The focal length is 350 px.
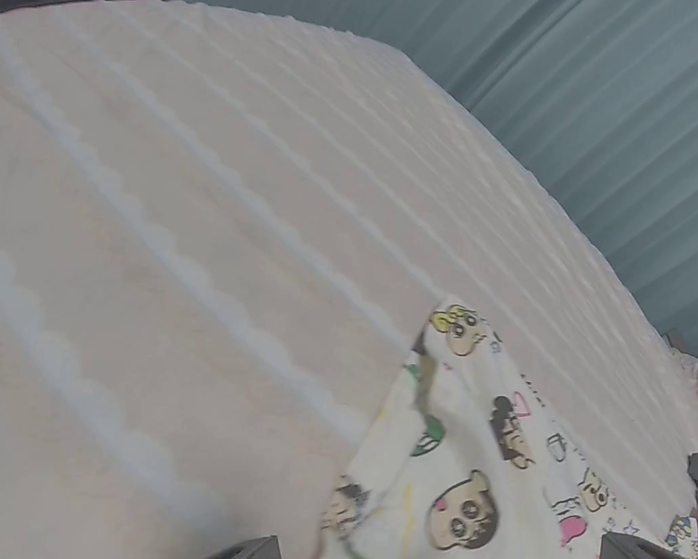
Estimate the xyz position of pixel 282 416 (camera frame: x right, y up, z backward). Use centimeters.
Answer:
(-3.3, -6.1, -15.6)

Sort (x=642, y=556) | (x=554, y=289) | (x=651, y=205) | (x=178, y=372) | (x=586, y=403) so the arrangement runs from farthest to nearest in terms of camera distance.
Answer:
(x=651, y=205)
(x=554, y=289)
(x=586, y=403)
(x=178, y=372)
(x=642, y=556)

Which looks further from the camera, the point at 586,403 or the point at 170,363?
the point at 586,403

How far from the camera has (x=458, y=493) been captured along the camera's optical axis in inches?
6.40

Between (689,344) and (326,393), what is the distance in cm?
196.3

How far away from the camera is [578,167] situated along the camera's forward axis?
1147mm

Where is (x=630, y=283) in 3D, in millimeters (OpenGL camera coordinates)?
(1153, 45, -1177)

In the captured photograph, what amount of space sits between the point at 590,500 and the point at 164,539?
315 millimetres

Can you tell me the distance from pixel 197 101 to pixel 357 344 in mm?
254

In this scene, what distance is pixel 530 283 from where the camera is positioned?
1.379 ft

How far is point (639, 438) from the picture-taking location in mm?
343

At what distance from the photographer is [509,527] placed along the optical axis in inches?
5.52

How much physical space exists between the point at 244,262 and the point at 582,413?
0.346 metres

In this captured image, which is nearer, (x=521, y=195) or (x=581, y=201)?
(x=521, y=195)

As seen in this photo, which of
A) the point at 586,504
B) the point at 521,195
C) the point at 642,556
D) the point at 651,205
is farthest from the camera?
the point at 651,205

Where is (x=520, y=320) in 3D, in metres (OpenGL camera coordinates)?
(0.180, -0.038, -0.341)

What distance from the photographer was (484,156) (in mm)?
728

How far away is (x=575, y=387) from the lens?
319mm

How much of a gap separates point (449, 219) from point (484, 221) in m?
0.096

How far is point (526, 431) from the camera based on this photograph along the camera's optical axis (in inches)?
8.81

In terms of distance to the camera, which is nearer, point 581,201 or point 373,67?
point 373,67

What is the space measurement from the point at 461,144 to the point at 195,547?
0.729 metres

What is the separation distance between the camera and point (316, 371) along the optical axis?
18.1 centimetres
